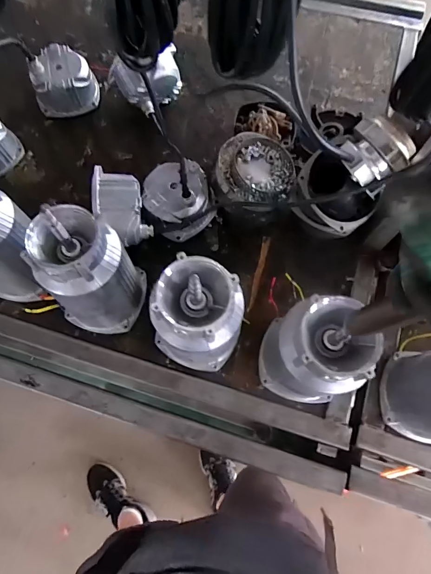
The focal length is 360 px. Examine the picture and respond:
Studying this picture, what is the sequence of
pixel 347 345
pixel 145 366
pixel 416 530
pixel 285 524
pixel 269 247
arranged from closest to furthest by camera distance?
pixel 347 345 < pixel 285 524 < pixel 145 366 < pixel 269 247 < pixel 416 530

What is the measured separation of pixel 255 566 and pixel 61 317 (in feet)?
1.515

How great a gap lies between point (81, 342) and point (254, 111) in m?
0.531

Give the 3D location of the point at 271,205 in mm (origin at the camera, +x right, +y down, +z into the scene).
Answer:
(98, -142, 628)

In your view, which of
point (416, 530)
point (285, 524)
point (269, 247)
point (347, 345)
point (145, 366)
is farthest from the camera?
point (416, 530)

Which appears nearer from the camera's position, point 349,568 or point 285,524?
point 285,524

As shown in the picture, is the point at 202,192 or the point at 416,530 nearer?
the point at 202,192

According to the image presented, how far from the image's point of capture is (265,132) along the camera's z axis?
686mm

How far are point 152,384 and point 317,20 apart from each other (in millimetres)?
918

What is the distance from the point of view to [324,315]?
0.418m

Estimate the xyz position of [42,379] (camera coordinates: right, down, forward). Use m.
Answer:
(-0.290, 0.156, 0.605)

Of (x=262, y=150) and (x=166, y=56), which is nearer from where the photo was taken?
(x=262, y=150)

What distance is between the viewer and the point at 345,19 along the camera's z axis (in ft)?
2.867

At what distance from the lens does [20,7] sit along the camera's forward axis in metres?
0.882

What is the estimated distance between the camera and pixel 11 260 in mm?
537

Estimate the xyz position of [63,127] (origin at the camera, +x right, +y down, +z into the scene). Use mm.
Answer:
(-328, -346, 778)

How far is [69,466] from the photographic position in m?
1.340

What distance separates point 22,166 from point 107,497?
1057 mm

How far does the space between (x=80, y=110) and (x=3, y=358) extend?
1.750ft

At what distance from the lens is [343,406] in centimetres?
57.0

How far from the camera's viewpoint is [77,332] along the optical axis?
620 millimetres

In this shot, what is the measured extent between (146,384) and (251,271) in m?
0.269

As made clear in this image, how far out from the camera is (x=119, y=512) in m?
1.132
